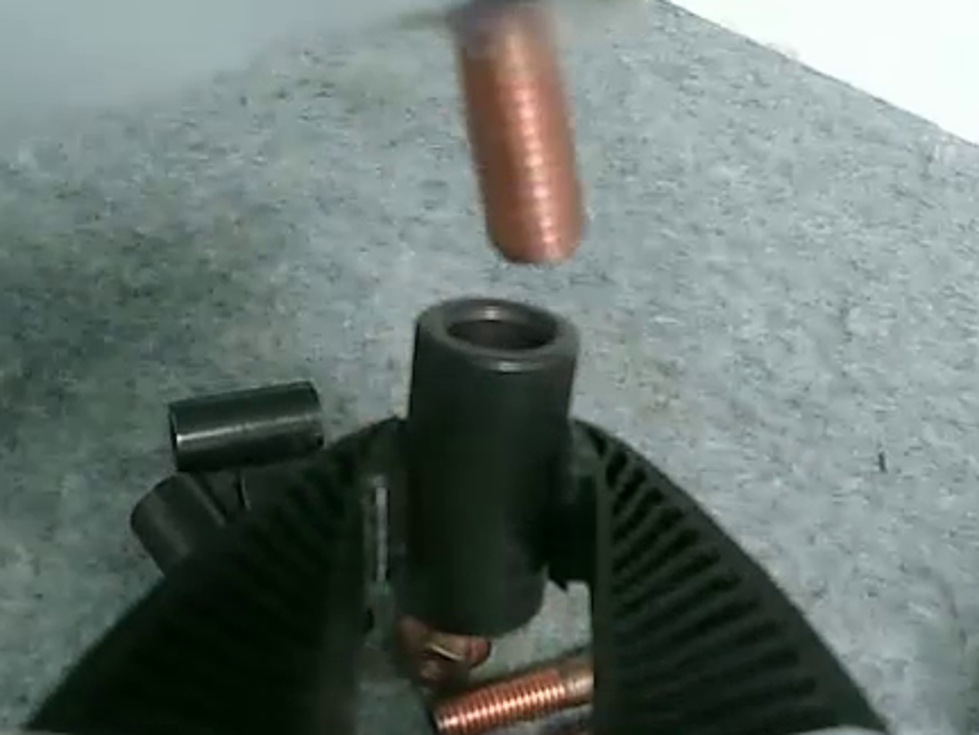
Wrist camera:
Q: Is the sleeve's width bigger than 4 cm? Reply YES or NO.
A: NO
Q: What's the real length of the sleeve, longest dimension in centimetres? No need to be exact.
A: 4 cm
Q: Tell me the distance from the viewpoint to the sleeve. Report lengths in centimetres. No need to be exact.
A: 11 cm
